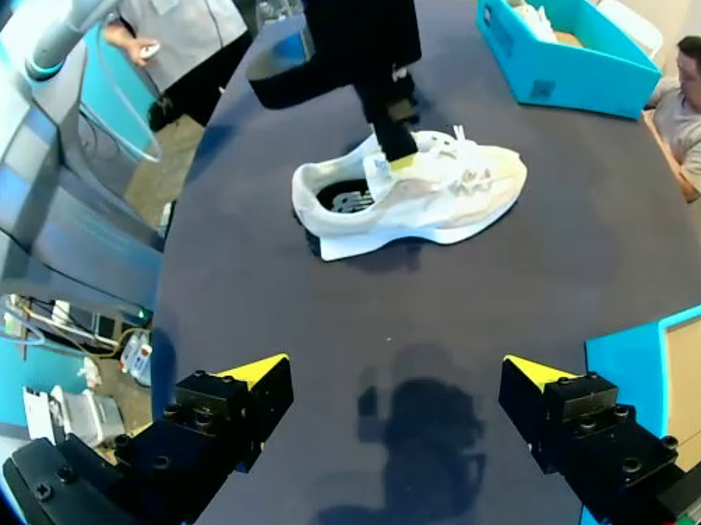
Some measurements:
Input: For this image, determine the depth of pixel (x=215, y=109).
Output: About 0.581 m
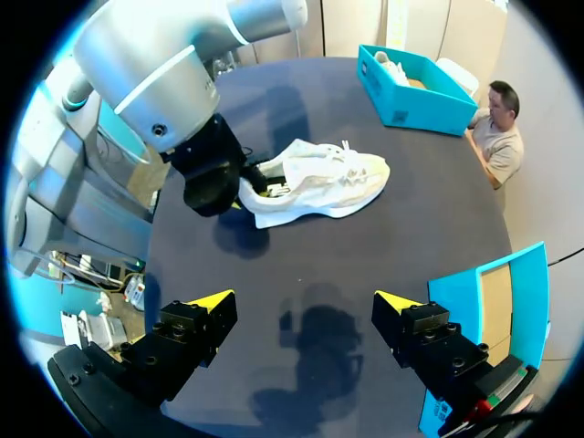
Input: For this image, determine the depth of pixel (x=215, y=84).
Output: About 0.652 m
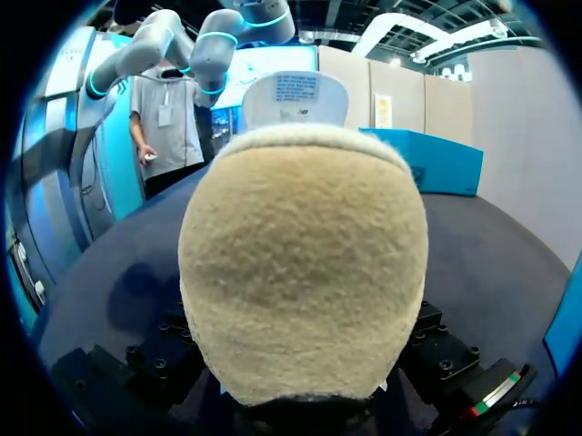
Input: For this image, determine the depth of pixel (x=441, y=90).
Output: About 1.480 m
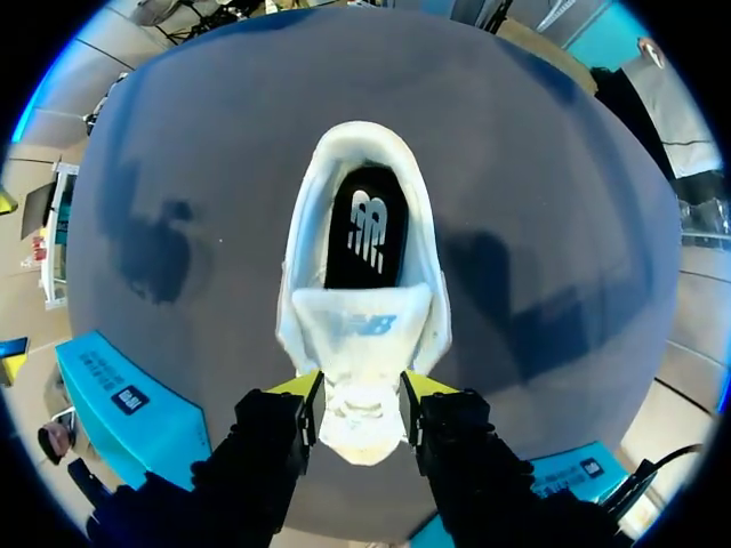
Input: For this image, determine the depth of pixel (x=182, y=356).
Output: About 0.249 m
